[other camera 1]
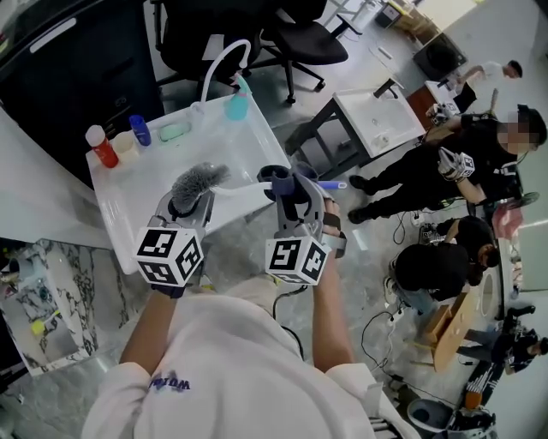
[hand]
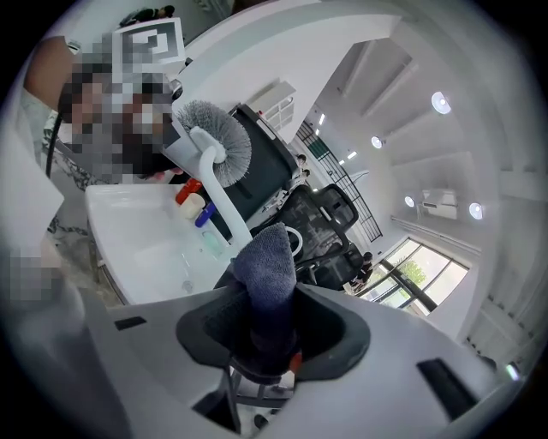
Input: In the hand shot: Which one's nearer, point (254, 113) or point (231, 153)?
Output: Point (231, 153).
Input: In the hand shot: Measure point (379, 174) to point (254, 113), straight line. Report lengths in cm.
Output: Around 621.7 centimeters.
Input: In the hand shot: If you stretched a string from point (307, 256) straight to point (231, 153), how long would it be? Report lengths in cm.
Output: Around 85.2 centimeters.
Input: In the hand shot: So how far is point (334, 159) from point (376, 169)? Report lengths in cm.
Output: Around 188.0 centimeters.
